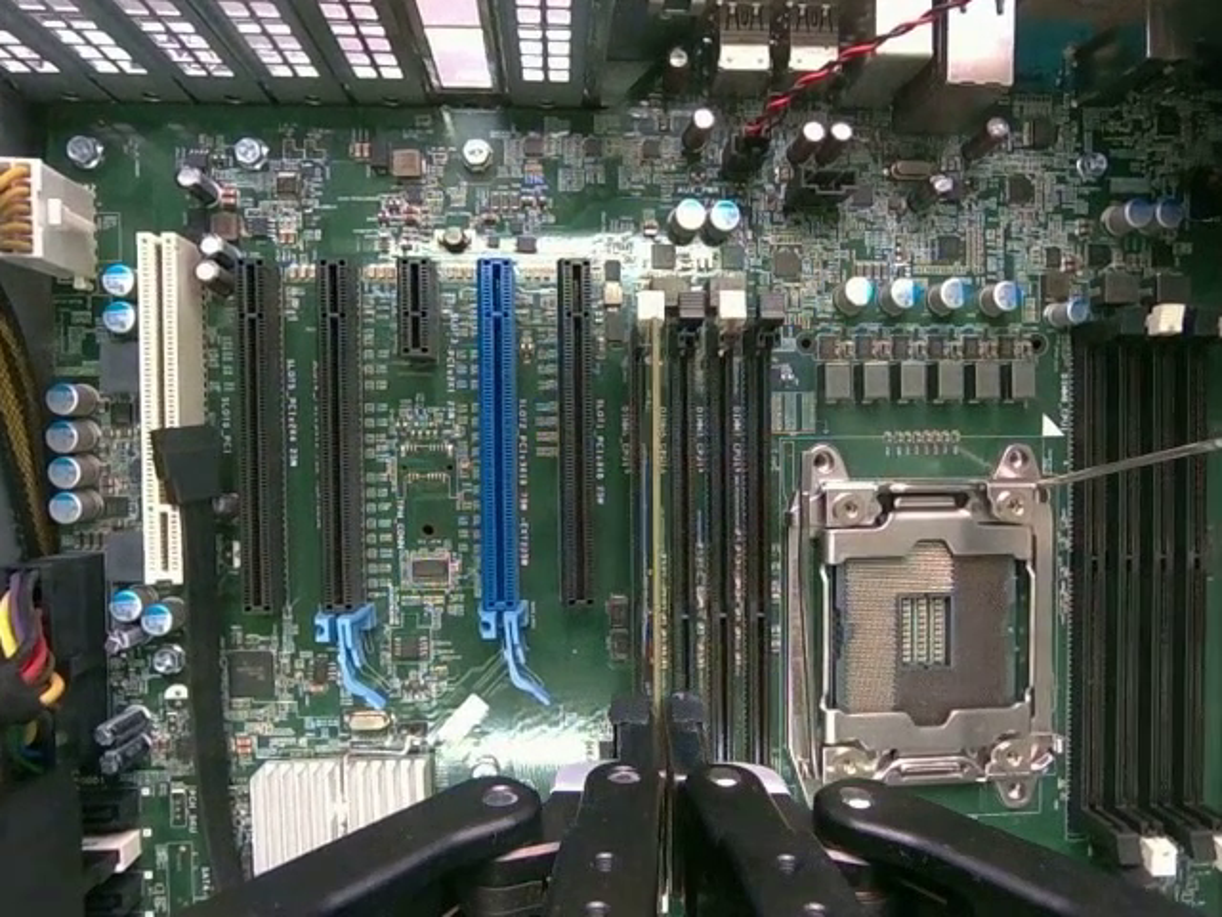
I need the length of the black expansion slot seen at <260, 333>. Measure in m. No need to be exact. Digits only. 0.09
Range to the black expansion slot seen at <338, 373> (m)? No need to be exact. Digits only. 0.19
